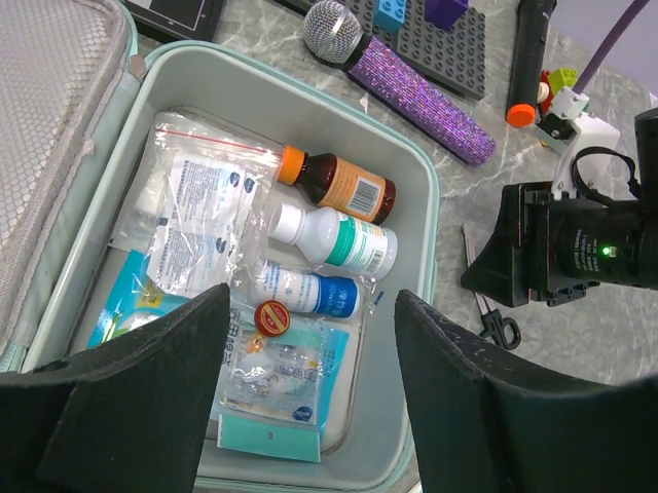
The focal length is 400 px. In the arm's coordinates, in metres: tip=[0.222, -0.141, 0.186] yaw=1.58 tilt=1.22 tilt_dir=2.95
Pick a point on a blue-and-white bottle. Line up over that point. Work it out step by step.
Blue-and-white bottle: pixel (307, 291)
Where the gripper would land: (219, 326)
Error right in the picture ~ 0.062 m
Error up in the picture ~ 0.029 m
Picture right, in the arm's axes = (cos(yaw), sin(yaw)) = (cos(1.58), sin(1.58)) = (-0.009, 1.000)
Picture up, in the arm's axes = (-sin(yaw), cos(yaw)) = (-1.000, -0.009)
Move = error right * picture right + error up * picture up = 0.062 * (-0.009, 1.000) + 0.029 * (-1.000, -0.009) = (-0.030, 0.062) m
New position = tip + move = (0.222, -0.141) + (-0.030, 0.062) = (0.192, -0.079) m
Distance to move = sqrt((-0.030)**2 + 0.062**2) = 0.069 m
Lined up to begin with (within 0.02 m)? 0.069 >= 0.02, so no
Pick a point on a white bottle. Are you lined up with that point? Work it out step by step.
White bottle: pixel (343, 235)
Where the gripper would land: (219, 326)
Error right in the picture ~ 0.084 m
Error up in the picture ~ 0.072 m
Picture right, in the arm's axes = (cos(yaw), sin(yaw)) = (cos(1.58), sin(1.58)) = (-0.009, 1.000)
Picture up, in the arm's axes = (-sin(yaw), cos(yaw)) = (-1.000, -0.009)
Move = error right * picture right + error up * picture up = 0.084 * (-0.009, 1.000) + 0.072 * (-1.000, -0.009) = (-0.073, 0.083) m
New position = tip + move = (0.222, -0.141) + (-0.073, 0.083) = (0.149, -0.058) m
Distance to move = sqrt((-0.073)**2 + 0.083**2) = 0.111 m
Lined up (within 0.02 m)? 0.111 >= 0.02, so no
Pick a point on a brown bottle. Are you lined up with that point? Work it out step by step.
Brown bottle: pixel (334, 185)
Where the gripper would land: (219, 326)
Error right in the picture ~ 0.077 m
Error up in the picture ~ 0.113 m
Picture right, in the arm's axes = (cos(yaw), sin(yaw)) = (cos(1.58), sin(1.58)) = (-0.009, 1.000)
Picture up, in the arm's axes = (-sin(yaw), cos(yaw)) = (-1.000, -0.009)
Move = error right * picture right + error up * picture up = 0.077 * (-0.009, 1.000) + 0.113 * (-1.000, -0.009) = (-0.114, 0.076) m
New position = tip + move = (0.222, -0.141) + (-0.114, 0.076) = (0.108, -0.065) m
Distance to move = sqrt((-0.114)**2 + 0.076**2) = 0.137 m
Lined up (within 0.02 m)? 0.137 >= 0.02, so no
